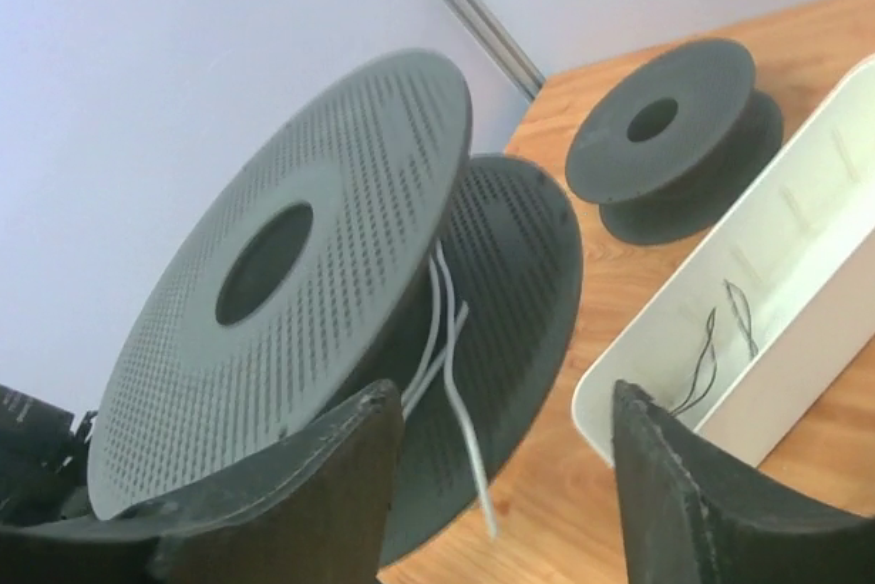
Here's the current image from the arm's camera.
Operator: Should someone push the dark perforated spool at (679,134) leftward, as the camera sees it, to bring it within the gripper's reach?
Robot: yes
Operator: Should a stitched panorama frame go on the right or left edge to reveal more space on the dark perforated spool's side of the gripper?
Robot: right
